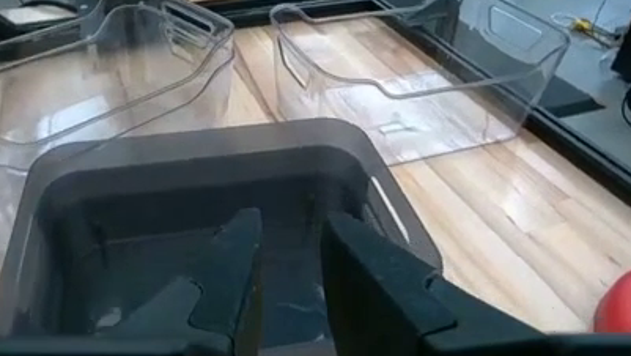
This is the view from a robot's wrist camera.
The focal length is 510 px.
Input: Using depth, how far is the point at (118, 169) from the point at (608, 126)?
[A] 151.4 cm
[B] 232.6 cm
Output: [B]
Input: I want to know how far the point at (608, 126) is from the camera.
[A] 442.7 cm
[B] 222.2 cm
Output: [B]
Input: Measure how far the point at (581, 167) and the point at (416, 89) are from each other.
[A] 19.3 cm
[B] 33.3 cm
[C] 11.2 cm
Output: [A]
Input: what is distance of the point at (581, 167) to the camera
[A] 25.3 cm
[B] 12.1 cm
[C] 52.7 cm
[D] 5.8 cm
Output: [C]
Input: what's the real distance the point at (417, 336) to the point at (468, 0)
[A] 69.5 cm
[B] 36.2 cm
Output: [A]
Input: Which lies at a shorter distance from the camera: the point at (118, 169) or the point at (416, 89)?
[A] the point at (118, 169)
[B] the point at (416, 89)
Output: [A]
